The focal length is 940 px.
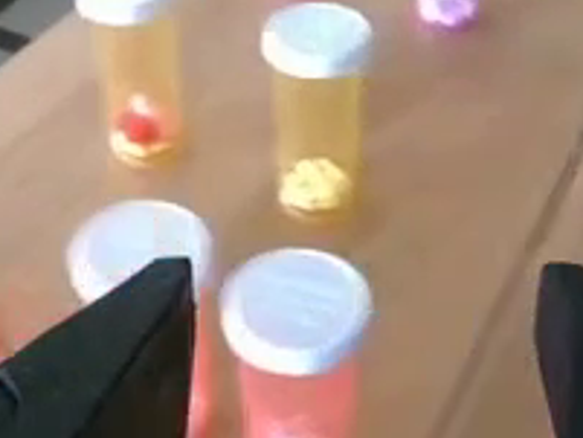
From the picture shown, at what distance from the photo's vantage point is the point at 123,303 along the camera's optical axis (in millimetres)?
91

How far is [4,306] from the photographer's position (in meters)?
0.26

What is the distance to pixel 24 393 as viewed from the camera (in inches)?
2.87

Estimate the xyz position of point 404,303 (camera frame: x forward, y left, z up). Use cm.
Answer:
(25.7, -3.0, -2.2)

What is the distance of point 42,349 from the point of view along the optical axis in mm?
82

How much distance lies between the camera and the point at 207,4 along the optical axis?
367mm

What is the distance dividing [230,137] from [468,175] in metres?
0.08

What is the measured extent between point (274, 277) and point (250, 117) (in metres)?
0.14

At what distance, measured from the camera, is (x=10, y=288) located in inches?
10.31

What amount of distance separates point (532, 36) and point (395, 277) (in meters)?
0.13

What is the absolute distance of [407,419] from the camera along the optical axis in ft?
0.76

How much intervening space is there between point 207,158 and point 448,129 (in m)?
0.08

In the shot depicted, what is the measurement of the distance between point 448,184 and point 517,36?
0.09 metres

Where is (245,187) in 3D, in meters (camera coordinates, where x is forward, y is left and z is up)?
(0.290, 0.014, 0.010)

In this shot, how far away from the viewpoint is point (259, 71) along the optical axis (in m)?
0.33

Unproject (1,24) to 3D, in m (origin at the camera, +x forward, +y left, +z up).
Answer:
(2.135, 0.668, 0.449)

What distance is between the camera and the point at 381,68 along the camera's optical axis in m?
0.33
